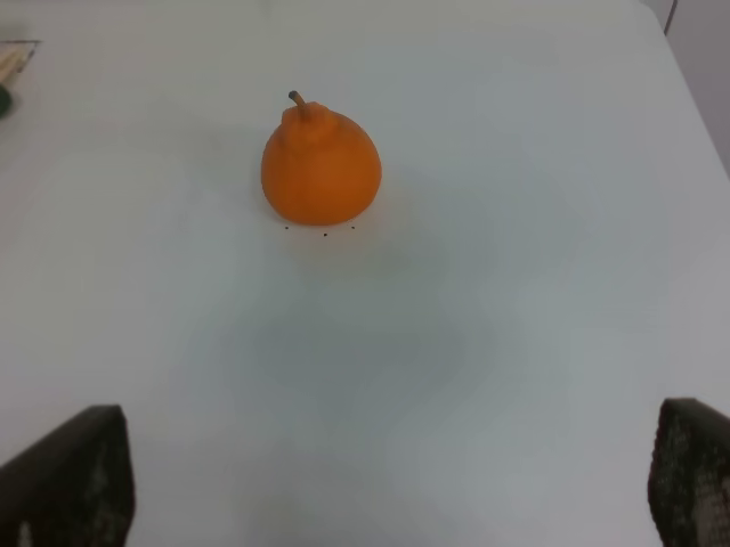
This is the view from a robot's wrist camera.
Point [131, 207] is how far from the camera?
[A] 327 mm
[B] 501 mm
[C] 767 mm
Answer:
[B]
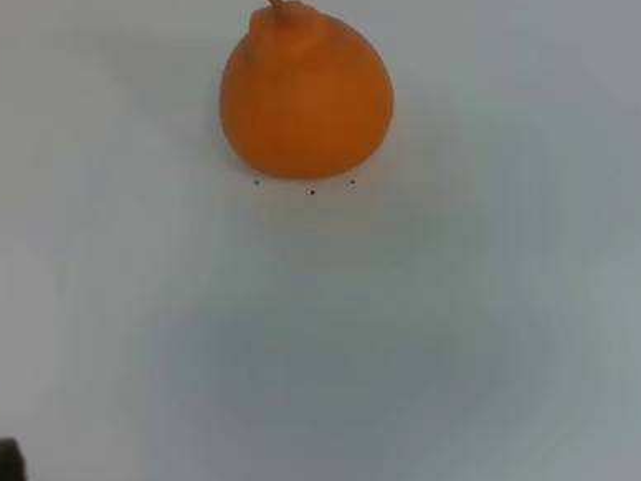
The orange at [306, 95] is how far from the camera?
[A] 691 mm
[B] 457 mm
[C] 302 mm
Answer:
[B]
